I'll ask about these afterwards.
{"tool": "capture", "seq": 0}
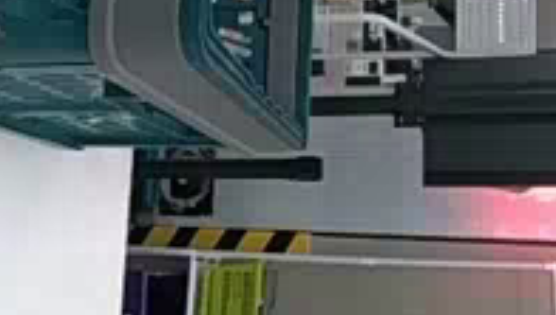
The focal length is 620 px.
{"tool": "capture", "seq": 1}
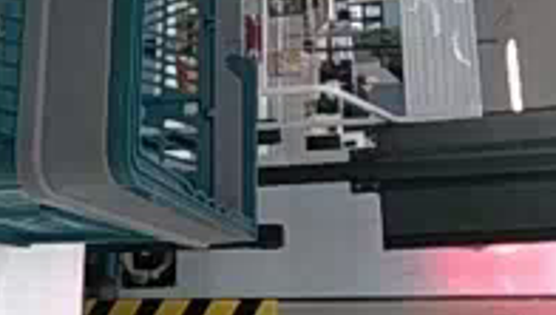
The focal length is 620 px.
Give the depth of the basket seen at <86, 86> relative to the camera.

about 0.29 m

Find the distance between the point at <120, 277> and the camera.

about 2.36 m

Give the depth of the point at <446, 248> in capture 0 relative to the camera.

about 2.17 m

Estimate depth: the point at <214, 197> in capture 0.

about 2.38 m

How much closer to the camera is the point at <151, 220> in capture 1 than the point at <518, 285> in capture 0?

1.68 m

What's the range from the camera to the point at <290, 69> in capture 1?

about 1.56 m

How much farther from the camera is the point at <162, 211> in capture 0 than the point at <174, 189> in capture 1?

2.08 m

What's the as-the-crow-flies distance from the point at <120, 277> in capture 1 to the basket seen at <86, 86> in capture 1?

about 2.19 m

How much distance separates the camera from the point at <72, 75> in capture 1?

about 0.29 m

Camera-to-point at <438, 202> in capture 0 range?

about 2.19 m

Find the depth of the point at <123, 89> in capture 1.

about 0.29 m

